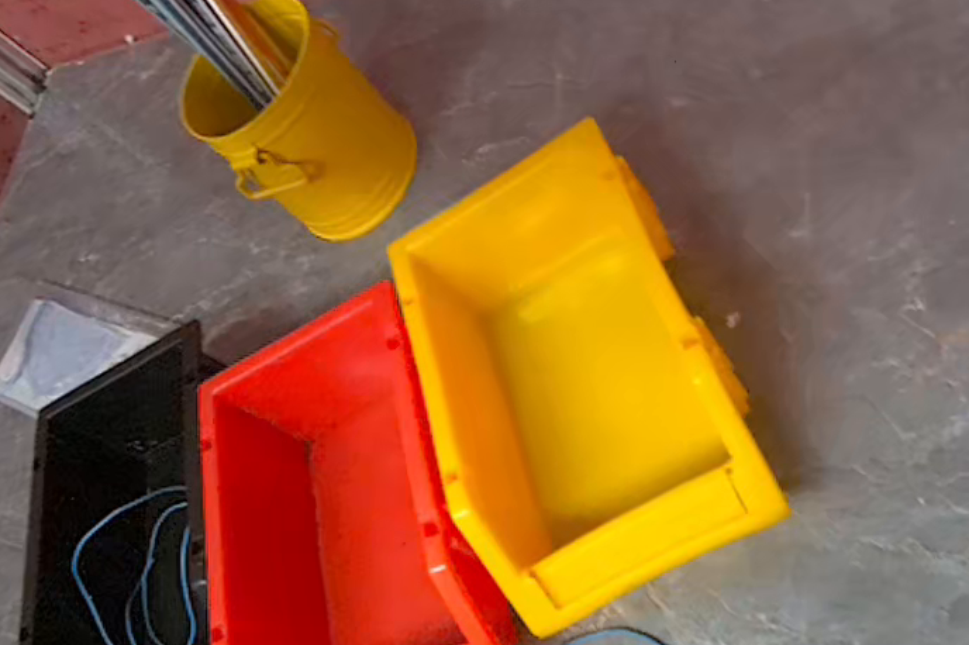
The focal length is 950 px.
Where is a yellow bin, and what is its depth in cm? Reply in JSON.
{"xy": [606, 473], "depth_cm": 45.0}
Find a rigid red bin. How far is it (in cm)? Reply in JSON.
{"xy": [361, 627], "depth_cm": 47.6}
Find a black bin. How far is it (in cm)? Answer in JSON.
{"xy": [117, 438], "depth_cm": 57.6}
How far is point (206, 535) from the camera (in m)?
0.45
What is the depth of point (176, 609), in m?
0.54
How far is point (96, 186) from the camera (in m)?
0.78
